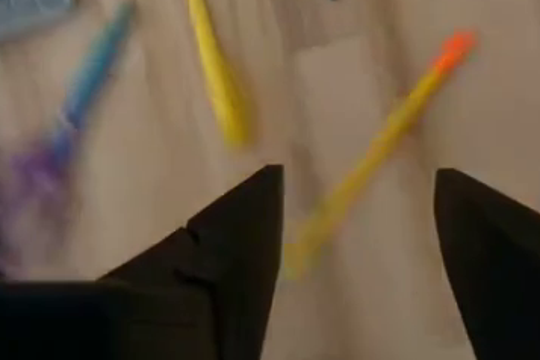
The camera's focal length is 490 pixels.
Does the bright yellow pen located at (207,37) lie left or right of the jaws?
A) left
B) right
A) left

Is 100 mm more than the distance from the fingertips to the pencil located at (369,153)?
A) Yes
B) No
B) No

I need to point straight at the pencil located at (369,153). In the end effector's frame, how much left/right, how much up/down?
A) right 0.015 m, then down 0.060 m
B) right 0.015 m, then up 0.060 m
A) right 0.015 m, then down 0.060 m

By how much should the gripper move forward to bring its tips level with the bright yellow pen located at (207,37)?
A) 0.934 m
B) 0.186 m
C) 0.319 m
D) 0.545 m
B) 0.186 m

